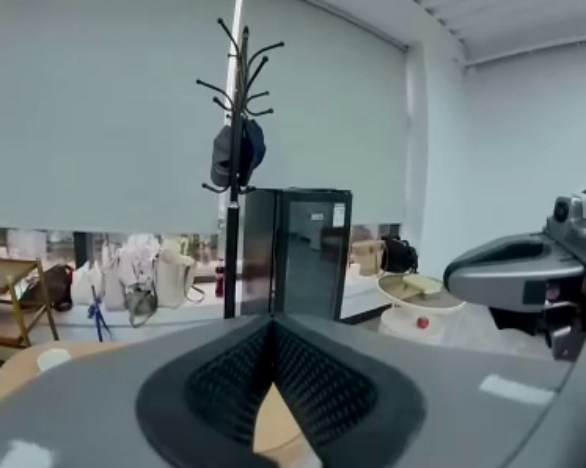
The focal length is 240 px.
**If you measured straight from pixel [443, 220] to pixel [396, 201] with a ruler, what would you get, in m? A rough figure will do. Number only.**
0.6

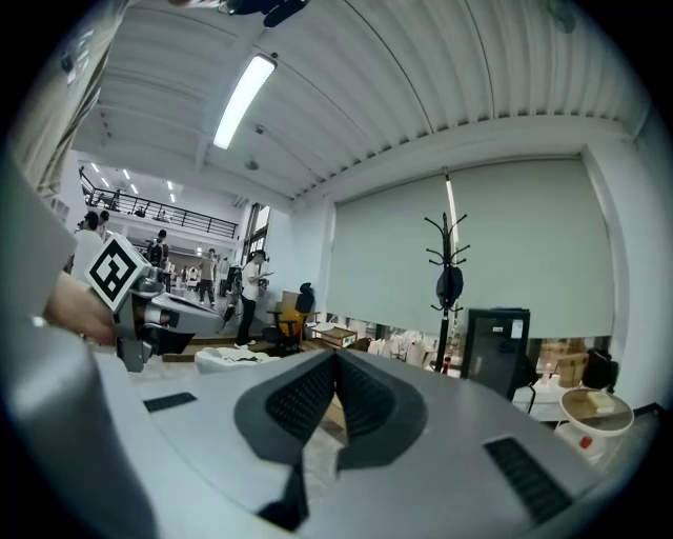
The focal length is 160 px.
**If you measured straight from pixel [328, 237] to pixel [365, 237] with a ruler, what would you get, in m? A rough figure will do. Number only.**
0.7

